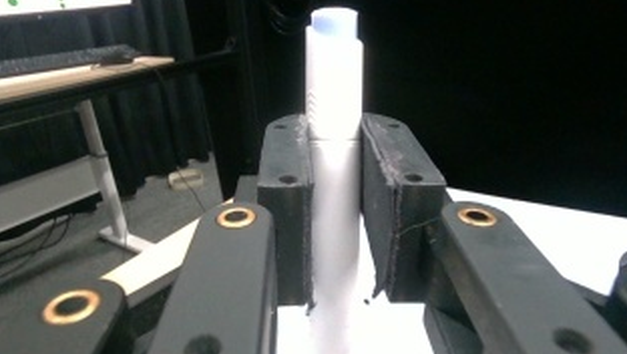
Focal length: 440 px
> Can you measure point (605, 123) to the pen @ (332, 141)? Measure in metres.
About 1.010 m apart.
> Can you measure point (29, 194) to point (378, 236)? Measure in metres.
About 1.709 m apart.
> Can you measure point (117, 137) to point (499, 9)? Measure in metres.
About 1.631 m apart.
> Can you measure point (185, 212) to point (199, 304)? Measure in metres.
About 2.030 m apart.
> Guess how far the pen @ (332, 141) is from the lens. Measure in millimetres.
98 mm, roughly.
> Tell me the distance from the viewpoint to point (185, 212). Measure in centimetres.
About 199.7 cm from the camera.
